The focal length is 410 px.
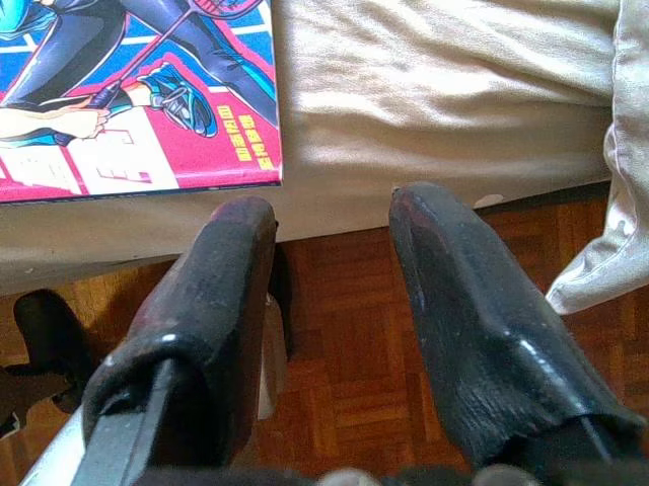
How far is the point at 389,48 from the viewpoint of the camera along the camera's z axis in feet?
0.67

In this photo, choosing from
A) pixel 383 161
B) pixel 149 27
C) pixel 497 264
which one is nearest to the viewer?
pixel 497 264

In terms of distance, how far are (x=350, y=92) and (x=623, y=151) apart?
139 mm

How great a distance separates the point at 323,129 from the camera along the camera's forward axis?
212 millimetres

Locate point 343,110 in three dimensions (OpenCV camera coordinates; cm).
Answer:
(1.2, -6.7, 21.1)

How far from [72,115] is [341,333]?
30.24 inches

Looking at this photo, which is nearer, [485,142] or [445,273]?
[445,273]

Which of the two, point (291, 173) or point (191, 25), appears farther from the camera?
point (291, 173)

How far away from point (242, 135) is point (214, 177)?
2.6 centimetres

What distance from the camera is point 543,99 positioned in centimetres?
21.5

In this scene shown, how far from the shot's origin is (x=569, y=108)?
219mm

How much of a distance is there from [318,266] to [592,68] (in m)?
0.69

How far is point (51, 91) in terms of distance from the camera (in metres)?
0.20

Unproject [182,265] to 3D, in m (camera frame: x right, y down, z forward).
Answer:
(-0.022, 0.004, 0.065)

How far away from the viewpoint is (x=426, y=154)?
227mm

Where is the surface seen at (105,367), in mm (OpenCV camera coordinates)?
(-32, 19, 61)

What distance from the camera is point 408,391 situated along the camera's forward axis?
92.1 cm

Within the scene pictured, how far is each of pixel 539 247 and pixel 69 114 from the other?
0.92m

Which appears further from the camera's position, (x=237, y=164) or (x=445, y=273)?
(x=237, y=164)

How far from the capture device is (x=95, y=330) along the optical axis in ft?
2.74

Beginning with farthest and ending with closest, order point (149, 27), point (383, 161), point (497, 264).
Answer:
point (383, 161)
point (149, 27)
point (497, 264)

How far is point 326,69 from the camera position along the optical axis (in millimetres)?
205

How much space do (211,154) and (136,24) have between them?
68 millimetres
